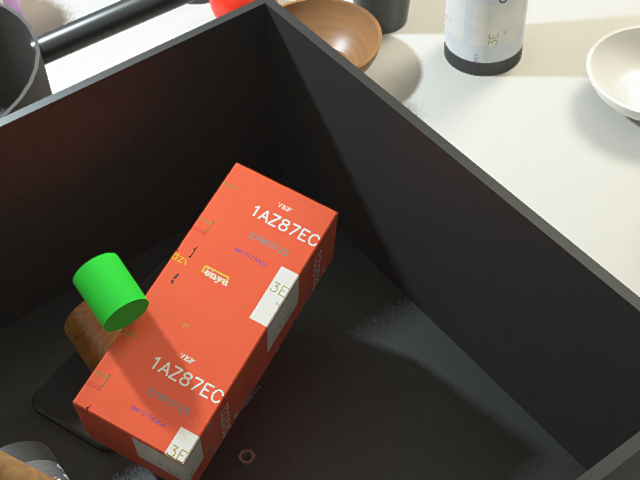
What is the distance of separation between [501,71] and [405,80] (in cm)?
8.3

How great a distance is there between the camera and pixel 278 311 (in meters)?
0.64

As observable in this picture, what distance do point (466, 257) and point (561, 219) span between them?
0.18 m

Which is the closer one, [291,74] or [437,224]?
[437,224]

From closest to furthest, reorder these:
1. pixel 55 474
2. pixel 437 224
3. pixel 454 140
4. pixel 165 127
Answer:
pixel 55 474
pixel 437 224
pixel 165 127
pixel 454 140

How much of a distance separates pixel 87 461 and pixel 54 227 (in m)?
0.16

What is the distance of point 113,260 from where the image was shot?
614 millimetres

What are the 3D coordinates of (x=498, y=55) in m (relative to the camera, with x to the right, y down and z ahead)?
(0.152, -0.157, 0.918)

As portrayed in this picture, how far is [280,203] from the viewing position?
66.5 cm

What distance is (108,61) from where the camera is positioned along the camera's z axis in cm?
97.2

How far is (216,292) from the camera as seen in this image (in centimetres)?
63.6

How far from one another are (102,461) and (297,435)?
126 mm

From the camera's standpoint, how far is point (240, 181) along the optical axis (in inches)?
26.43

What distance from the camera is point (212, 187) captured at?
816 millimetres

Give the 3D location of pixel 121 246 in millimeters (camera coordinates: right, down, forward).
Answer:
(-146, 5, 794)

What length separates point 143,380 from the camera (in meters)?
0.61

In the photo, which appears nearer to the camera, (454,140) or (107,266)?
(107,266)

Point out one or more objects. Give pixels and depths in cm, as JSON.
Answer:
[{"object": "box", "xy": [209, 326], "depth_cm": 62.6}]
